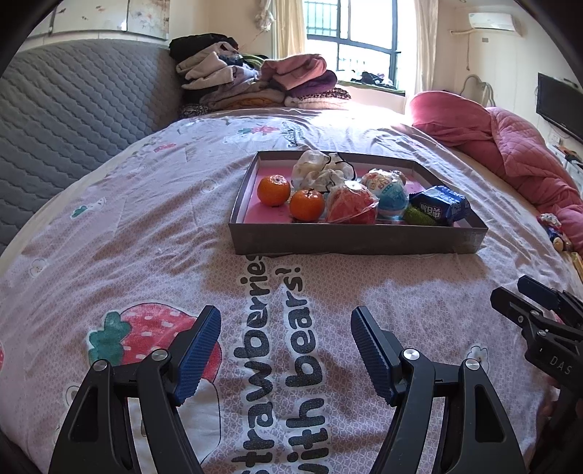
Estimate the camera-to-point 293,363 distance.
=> approximately 12.7 cm
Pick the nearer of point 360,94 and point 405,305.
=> point 405,305
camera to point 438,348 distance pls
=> approximately 12.6 cm
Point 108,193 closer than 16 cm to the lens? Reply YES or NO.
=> NO
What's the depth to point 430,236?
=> approximately 19.5 cm
